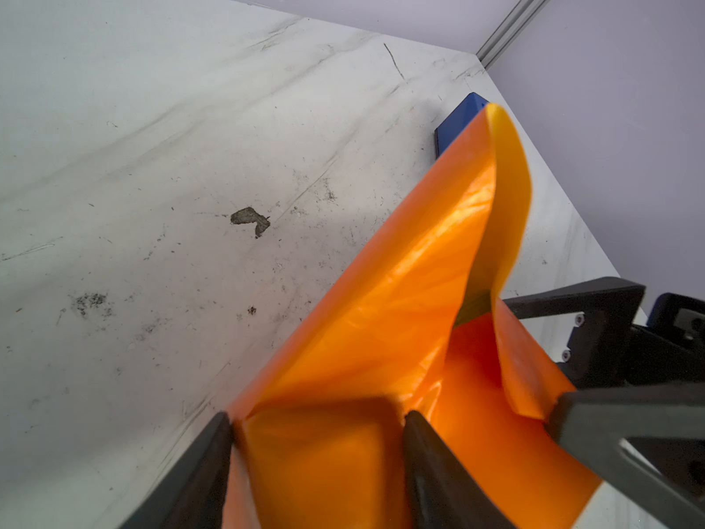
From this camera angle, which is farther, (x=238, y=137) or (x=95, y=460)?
(x=238, y=137)

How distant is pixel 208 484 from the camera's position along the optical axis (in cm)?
7.0

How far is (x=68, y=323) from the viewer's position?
157 millimetres

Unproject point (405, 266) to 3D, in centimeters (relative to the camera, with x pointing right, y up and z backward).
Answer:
(1.3, -0.1, -7.7)

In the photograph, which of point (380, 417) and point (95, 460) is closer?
point (380, 417)

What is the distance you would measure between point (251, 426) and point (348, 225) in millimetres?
230

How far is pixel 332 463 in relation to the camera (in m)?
0.078

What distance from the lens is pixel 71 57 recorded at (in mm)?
214

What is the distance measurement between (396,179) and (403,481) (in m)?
0.315

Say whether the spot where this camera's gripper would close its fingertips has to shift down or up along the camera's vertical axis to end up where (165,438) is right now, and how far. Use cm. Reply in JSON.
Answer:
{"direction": "down", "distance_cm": 4.6}

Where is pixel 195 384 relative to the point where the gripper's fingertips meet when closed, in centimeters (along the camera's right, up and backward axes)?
(-9.0, -2.2, -8.5)

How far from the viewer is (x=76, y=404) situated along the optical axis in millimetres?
147

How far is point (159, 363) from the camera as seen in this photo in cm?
17.4

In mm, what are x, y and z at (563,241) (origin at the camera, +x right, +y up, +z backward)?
(320, 34, -498)

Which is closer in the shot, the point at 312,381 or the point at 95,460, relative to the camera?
the point at 312,381

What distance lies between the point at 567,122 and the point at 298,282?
2.086ft

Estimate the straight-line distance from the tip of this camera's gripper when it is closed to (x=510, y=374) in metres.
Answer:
0.067

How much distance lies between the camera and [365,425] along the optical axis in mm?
83

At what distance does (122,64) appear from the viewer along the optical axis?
0.767ft

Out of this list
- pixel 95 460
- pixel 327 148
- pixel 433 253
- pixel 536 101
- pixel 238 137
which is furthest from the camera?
pixel 536 101

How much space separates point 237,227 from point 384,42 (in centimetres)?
41.0

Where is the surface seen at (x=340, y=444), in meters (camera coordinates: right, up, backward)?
(-0.004, -0.045, -0.079)

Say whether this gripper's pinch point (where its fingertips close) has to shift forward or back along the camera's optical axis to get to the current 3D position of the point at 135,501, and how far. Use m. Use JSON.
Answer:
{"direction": "forward", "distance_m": 0.052}

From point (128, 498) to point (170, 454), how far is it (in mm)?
25

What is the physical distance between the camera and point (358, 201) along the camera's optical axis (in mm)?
313

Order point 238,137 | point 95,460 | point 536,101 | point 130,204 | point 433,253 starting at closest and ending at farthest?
1. point 433,253
2. point 95,460
3. point 130,204
4. point 238,137
5. point 536,101

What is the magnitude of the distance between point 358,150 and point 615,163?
50.9 centimetres
